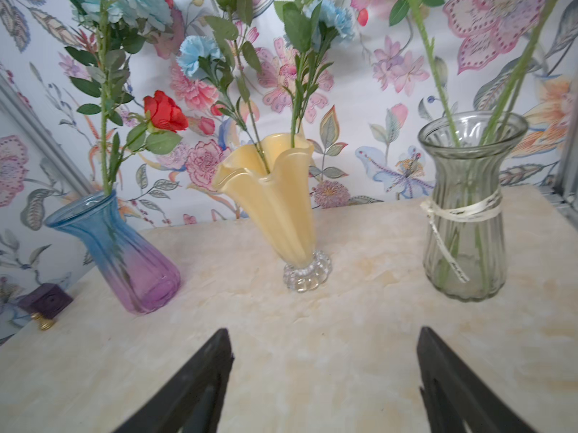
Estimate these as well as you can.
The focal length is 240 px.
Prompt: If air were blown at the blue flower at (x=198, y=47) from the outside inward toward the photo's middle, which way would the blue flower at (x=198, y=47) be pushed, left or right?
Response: right

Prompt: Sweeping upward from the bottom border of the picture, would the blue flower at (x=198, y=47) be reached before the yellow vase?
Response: no

